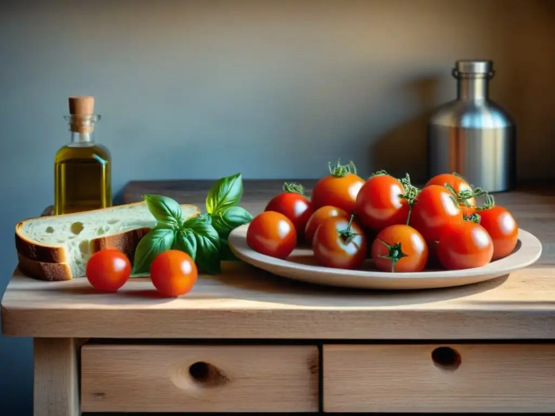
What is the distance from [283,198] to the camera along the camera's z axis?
125 centimetres

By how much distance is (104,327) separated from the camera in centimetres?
101

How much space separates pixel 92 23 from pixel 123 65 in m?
0.12

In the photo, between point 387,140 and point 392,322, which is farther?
point 387,140

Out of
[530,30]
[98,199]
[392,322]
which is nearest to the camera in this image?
[392,322]

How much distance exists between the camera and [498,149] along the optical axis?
1732mm

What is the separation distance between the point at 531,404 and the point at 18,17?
142 cm

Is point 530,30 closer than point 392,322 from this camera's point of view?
No

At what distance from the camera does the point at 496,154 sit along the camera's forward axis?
1735mm

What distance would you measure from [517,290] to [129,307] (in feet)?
1.62

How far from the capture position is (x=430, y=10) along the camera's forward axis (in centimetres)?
188

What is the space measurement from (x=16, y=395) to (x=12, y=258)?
34cm

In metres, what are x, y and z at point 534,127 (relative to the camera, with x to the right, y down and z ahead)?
(0.61, -0.19, 1.94)

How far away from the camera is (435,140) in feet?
5.81

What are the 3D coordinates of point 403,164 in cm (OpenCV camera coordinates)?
(30, -10, 197)

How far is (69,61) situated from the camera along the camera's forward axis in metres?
1.90

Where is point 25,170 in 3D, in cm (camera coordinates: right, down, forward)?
(-60, -9, 195)

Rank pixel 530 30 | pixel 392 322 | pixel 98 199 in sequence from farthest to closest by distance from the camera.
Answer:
pixel 530 30 > pixel 98 199 > pixel 392 322

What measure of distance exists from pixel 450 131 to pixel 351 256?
2.47 feet

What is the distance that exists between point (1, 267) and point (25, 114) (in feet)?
1.23

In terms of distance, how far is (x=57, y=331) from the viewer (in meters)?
1.00

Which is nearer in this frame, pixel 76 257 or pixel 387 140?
pixel 76 257

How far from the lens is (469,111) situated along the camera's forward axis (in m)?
1.72
